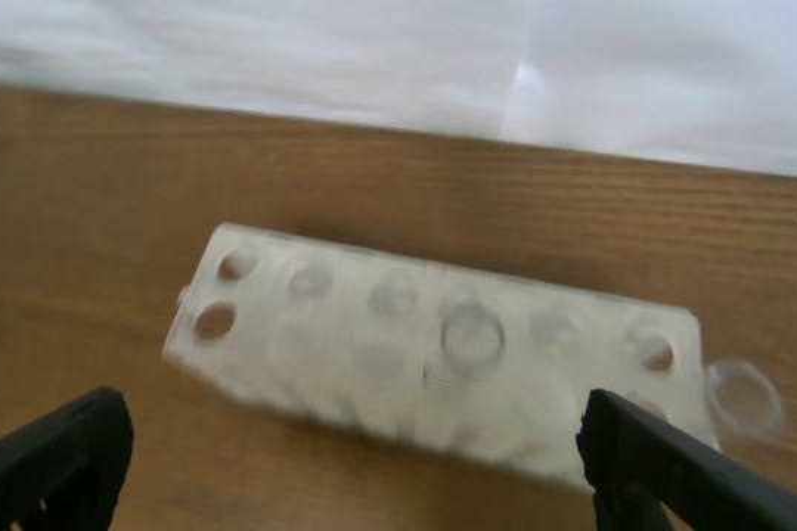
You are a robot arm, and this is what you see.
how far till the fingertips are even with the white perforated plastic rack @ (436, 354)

2.4 in

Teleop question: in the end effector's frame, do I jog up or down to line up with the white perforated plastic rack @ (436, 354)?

Down

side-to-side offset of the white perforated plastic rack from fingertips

Right: 1.1 in

